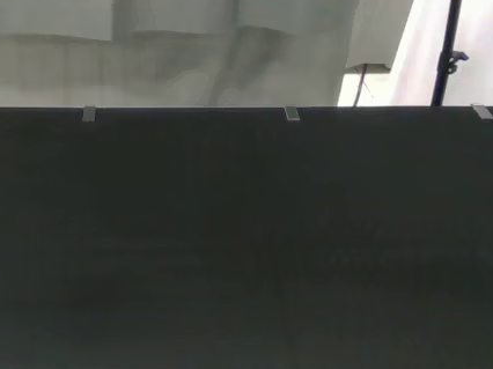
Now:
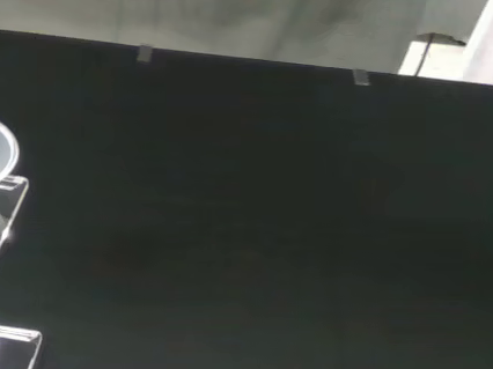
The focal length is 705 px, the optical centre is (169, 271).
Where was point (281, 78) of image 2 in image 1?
[219, 122]
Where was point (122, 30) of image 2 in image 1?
[68, 95]
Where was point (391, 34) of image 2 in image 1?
[323, 69]
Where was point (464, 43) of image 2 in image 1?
[390, 70]
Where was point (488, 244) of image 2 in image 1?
[424, 251]
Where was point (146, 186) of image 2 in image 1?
[102, 235]
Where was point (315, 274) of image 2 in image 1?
[267, 297]
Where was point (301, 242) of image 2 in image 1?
[251, 269]
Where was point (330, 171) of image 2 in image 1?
[272, 202]
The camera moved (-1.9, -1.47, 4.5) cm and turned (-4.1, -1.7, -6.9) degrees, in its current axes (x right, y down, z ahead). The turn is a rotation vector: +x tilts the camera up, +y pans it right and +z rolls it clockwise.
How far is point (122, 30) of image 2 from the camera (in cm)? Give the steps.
Match in image 1: (68, 95)
Lens distortion: small
With the camera's turn undone = (68, 95) rotated by (4.1, 1.7, 6.9) degrees = (113, 31)
Parallax in x = 113 - 122 = -9 px, too small to triangulate
Estimated depth: about 121.6 cm
